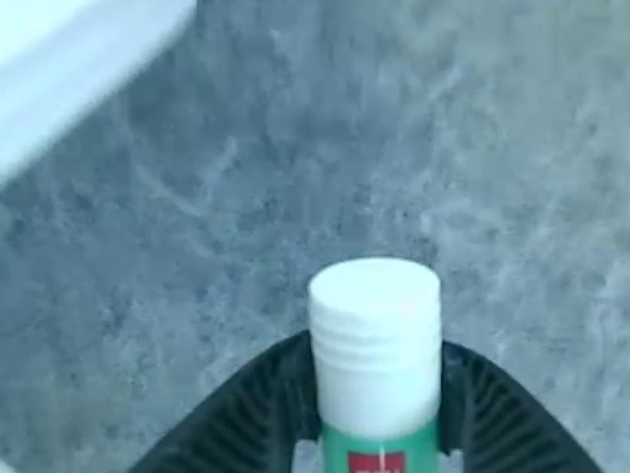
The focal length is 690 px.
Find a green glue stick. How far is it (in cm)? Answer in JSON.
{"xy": [377, 333], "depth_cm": 10.9}
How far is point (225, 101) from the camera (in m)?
0.18
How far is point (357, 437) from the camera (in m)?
0.11
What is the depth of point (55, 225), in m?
0.18
